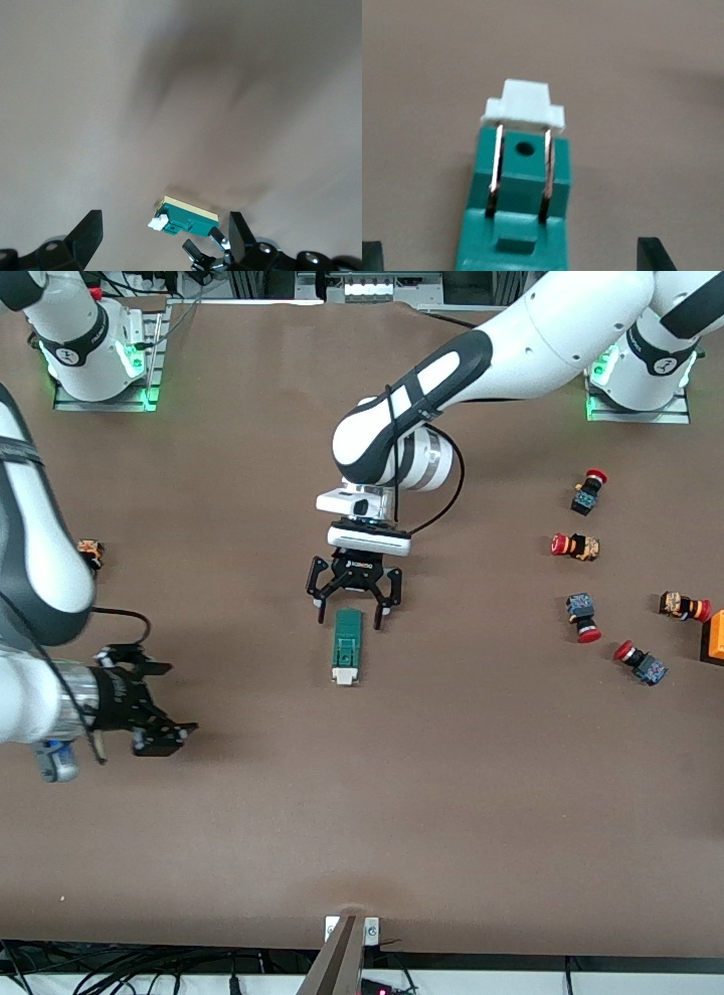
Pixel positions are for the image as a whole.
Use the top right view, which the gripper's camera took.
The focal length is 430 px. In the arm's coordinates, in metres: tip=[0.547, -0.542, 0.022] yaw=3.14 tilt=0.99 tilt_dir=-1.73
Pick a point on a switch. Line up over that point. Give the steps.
Switch: pixel (514, 270)
Going straight down, the gripper lands at: (512, 248)
Error right in the picture ≈ 0.001 m
Error up in the picture ≈ -0.011 m
Picture right, in the arm's axes = (cos(yaw), sin(yaw)) = (cos(3.14), sin(3.14)) = (-1.000, 0.002)
Picture up, in the arm's axes = (-sin(yaw), cos(yaw)) = (-0.002, -1.000)
Move = error right × picture right + error up × picture up = 0.001 × (-1.000, 0.002) + (-0.011) × (-0.002, -1.000) = (-0.001, 0.011) m
Goal = tip + move = (0.547, -0.542) + (-0.001, 0.011) = (0.546, -0.531) m
Distance to move = √((-0.001)² + 0.011²) = 0.011 m
Lined up to begin with (within 0.02 m)? 0.011 < 0.02, so yes
